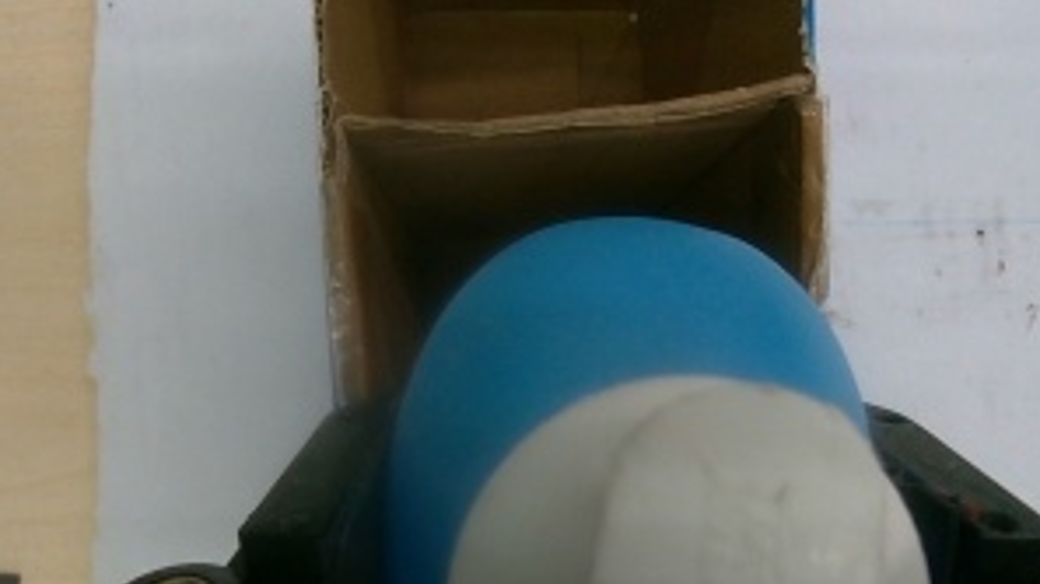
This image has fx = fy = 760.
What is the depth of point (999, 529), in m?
0.076
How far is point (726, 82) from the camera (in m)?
0.207
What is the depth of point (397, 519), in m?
0.083
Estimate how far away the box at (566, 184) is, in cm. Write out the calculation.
Real size ≈ 9.9 cm
Edge pixels: (327, 190), (821, 178)
Size in pixels = √((821 - 327)² + (190 - 178)²) = 494 px
Depth = focal length × real size / size in pixels = 760 × 9.9 / 494 = 15.2 cm
